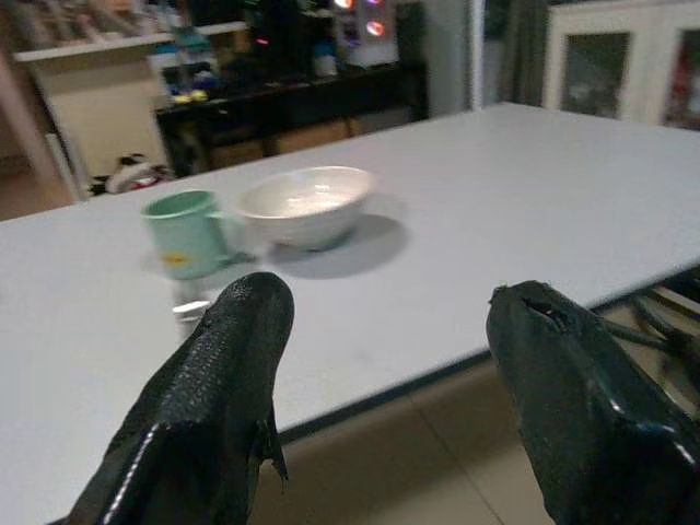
Prompt: Depth reading at the spot at pixel (335,421)? Give it in cm.
Response: 30.1 centimetres

Prompt: What's the as-the-crow-flies distance from the spot at pixel (650,84) to the spot at pixel (609,404)? Give it in cm.
Response: 133.4 centimetres

Prompt: the depth at the spot at pixel (289,176)? Give it in cm.
Response: 55.8 centimetres

Prompt: Which is at less depth: the spot at pixel (397,346) or the spot at pixel (650,84)?
Response: The spot at pixel (397,346)

Prompt: Depth of the spot at pixel (641,374) from the viewer? Give it in cm.
Response: 6.4 centimetres

Prompt: Checking: how far is the spot at pixel (609,404) from my camera right now? Give it in cm.
Response: 6.1 centimetres

